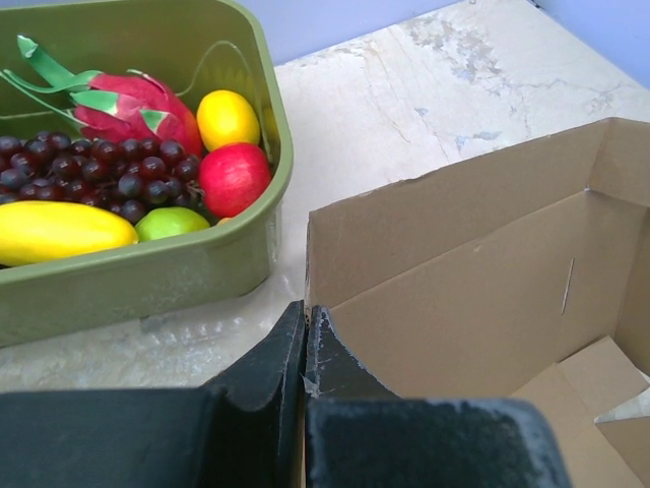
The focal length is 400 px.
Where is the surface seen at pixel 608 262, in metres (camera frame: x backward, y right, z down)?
(-0.339, 0.240, 0.013)

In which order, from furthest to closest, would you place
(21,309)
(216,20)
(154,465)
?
(216,20) > (21,309) > (154,465)

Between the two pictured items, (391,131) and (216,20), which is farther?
(391,131)

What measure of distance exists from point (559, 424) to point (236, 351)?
0.305 meters

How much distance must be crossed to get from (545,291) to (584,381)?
0.384 ft

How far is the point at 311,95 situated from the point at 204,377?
1.287 ft

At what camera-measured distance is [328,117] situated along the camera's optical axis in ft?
1.753

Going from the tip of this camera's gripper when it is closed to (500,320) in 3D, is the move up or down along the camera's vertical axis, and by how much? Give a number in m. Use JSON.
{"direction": "down", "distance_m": 0.032}

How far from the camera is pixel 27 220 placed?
287mm

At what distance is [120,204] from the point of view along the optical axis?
0.349 meters

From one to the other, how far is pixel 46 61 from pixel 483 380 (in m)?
0.499

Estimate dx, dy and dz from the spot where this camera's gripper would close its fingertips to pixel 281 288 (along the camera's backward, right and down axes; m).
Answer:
(-0.268, -0.044, 0.018)

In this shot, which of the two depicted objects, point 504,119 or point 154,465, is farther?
point 504,119

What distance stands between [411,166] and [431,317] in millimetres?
294

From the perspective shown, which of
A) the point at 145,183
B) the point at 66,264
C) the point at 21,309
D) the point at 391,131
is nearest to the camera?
the point at 66,264

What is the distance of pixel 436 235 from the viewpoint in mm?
228

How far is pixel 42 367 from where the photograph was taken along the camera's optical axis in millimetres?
367

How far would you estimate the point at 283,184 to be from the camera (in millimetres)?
274

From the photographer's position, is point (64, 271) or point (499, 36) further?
point (499, 36)

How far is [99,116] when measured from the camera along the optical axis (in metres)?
0.371

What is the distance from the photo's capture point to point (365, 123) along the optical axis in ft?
1.747

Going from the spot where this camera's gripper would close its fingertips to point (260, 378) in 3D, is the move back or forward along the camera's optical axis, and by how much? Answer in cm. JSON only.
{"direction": "back", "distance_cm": 6.7}

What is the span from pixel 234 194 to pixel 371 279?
0.654ft

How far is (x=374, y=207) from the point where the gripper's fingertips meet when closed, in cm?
7.0

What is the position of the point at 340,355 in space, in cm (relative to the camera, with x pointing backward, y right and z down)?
(-9.4, 0.2, 2.6)

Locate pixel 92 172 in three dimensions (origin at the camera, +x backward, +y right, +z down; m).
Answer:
(-0.334, -0.203, -0.064)

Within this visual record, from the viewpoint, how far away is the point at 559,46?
2.079ft
